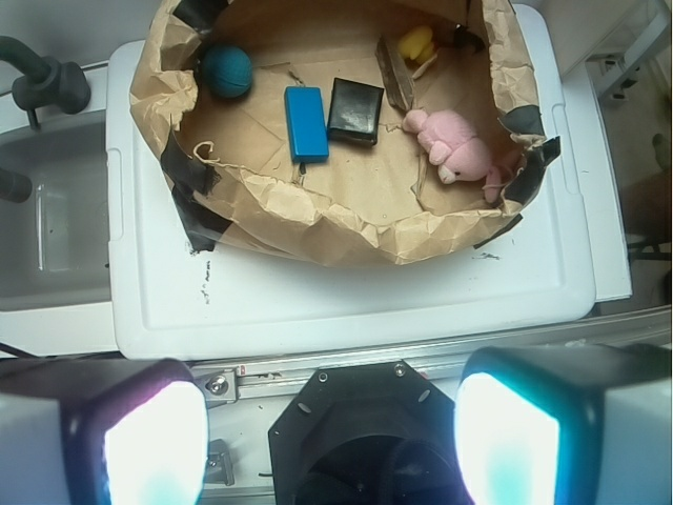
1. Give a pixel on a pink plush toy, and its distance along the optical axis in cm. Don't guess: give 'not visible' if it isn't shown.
(454,146), 27 cm
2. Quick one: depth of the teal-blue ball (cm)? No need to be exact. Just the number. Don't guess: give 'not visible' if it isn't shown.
28
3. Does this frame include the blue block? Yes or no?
yes
